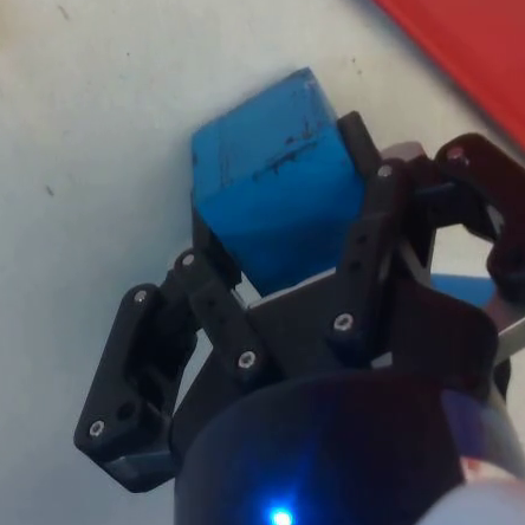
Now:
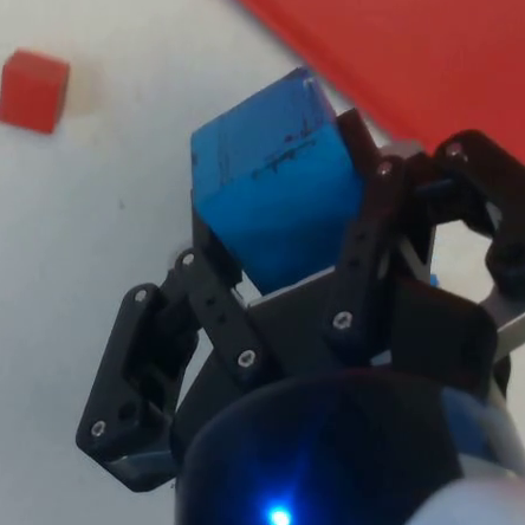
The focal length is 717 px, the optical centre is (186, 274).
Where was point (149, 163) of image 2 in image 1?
[84, 128]
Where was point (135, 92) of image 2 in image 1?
[59, 17]
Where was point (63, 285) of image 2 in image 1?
out of view
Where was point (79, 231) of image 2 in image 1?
out of view
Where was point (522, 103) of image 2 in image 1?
out of view
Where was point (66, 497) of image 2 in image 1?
out of view
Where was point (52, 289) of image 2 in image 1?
out of view
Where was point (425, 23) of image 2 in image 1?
out of view
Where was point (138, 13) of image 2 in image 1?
out of view
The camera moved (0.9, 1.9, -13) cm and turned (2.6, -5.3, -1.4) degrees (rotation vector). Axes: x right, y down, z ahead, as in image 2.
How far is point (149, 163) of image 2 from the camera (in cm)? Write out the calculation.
In image 1: (84, 128)
Lens distortion: small
Corrected for the turn = (84, 128) rotated by (-2.6, 5.3, 1.4) degrees = (155, 161)
Parallax in x = 155 − 149 = 6 px, too small to triangulate
Estimated depth ≈ 41.1 cm
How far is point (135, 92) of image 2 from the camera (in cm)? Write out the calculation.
In image 1: (59, 17)
Lens distortion: small
Corrected for the turn = (59, 17) rotated by (-2.6, 5.3, 1.4) degrees = (134, 54)
Parallax in y = 54 − 92 = -38 px
Pixels from centre = 54 − 274 = -220 px
Depth = (focal length × move down − pixels from centre × move ahead) ÷ parallax = (717 × 1.9 − (-220) × (-13)) ÷ (-38) = (1362.3 − 2860) ÷ (-38) = -1497.7 ÷ (-38) = 39.4 cm
